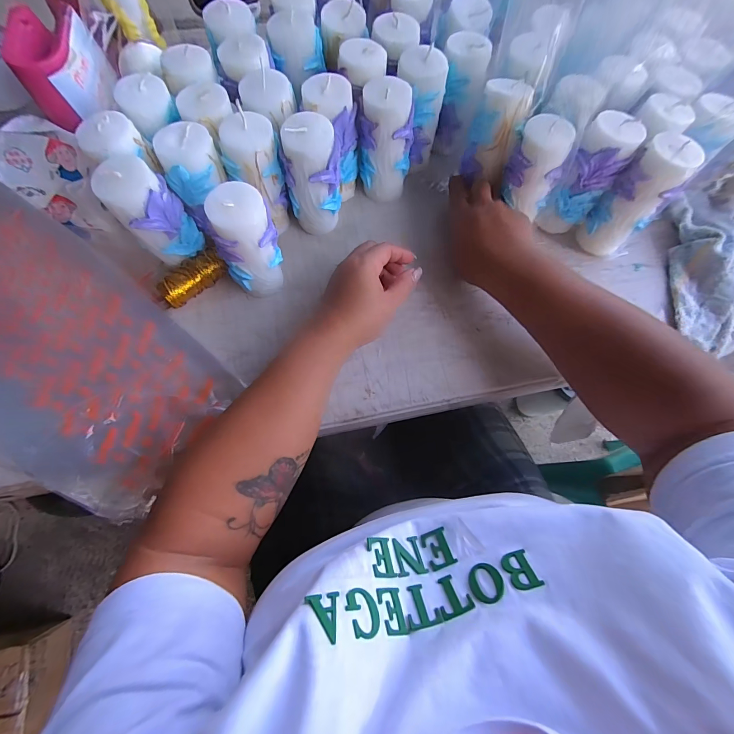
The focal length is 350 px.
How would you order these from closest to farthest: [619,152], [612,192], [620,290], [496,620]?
[496,620] < [619,152] < [612,192] < [620,290]

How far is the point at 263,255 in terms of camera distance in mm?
320

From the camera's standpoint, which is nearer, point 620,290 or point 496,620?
point 496,620

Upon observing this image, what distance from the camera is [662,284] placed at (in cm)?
39.7

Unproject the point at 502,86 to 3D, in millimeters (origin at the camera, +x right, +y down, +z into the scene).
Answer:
(130, -269, 339)

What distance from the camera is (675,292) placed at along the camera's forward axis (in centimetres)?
39.2

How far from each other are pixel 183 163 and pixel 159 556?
0.303 m

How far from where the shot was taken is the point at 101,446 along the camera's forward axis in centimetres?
31.5

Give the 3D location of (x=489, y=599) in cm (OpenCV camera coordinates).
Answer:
(6.7, 12.8, 19.5)

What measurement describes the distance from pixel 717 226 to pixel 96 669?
64.4 cm

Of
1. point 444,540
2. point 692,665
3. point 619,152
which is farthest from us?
point 619,152

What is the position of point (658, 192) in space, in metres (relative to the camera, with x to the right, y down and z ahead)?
(0.269, -0.161, 0.327)

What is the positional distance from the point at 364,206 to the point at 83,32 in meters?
0.331

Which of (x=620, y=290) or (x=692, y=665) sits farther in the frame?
(x=620, y=290)

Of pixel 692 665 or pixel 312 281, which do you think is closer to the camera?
pixel 692 665

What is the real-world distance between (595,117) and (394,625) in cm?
44.0

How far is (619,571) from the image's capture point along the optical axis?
7.10 inches

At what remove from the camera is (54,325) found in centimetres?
34.2

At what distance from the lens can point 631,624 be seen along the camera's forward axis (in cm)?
15.8

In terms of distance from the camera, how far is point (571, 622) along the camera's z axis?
0.169 meters

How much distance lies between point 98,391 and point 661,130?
0.570 metres

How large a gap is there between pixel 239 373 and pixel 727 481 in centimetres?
37.2

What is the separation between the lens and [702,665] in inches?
5.28
